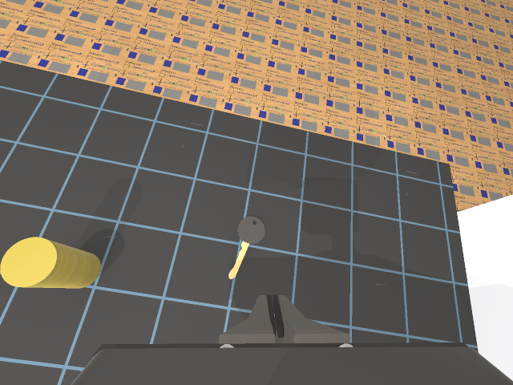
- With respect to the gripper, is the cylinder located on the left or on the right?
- Easy: left.
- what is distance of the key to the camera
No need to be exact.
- It's roughly 23 centimetres from the lens.
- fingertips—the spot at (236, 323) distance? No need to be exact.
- 10 centimetres in a straight line.
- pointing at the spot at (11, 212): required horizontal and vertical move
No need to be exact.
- You'd go 21 centimetres to the left and 3 centimetres up.
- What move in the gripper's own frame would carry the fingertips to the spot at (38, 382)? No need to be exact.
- About 16 centimetres to the left, 8 centimetres down and 4 centimetres forward.
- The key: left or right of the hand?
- Left for the key.
